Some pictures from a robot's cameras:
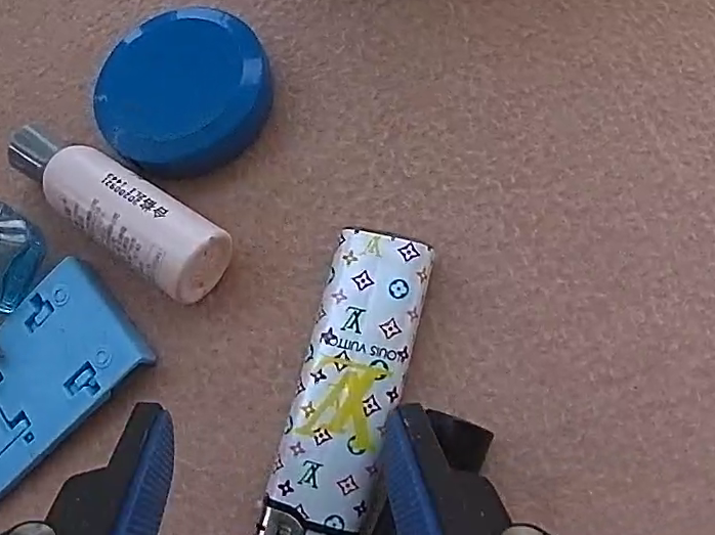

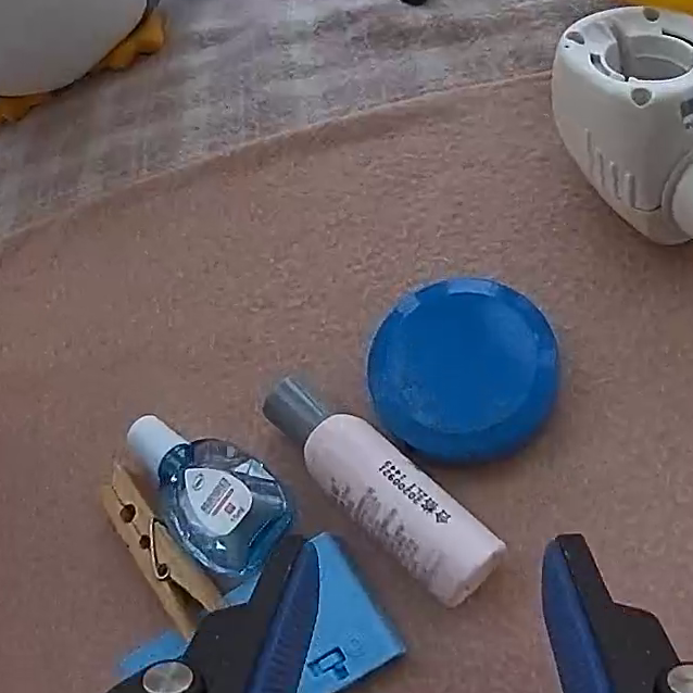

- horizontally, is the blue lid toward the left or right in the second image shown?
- Right
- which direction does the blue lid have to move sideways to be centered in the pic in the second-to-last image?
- Right
